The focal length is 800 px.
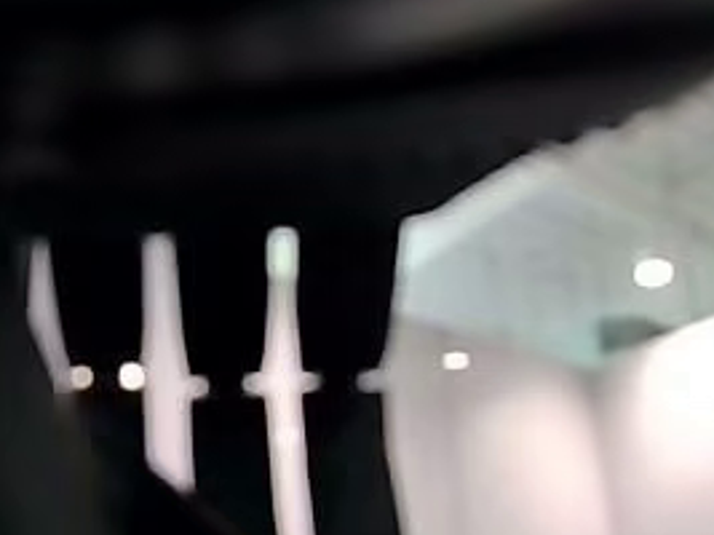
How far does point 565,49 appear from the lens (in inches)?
2.42

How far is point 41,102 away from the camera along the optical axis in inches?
2.11

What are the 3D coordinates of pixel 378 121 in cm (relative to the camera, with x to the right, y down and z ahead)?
(0.1, -1.0, 6.2)

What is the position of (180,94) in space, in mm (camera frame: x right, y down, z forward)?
(-12, -12, 56)

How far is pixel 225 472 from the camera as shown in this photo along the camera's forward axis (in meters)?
0.118

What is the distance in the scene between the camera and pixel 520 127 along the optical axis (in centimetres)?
6.5

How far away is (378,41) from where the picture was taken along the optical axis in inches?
2.25

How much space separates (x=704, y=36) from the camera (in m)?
0.065

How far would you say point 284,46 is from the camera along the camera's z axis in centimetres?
5.5

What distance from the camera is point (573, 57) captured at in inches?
2.44

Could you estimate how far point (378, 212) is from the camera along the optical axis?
0.256 ft
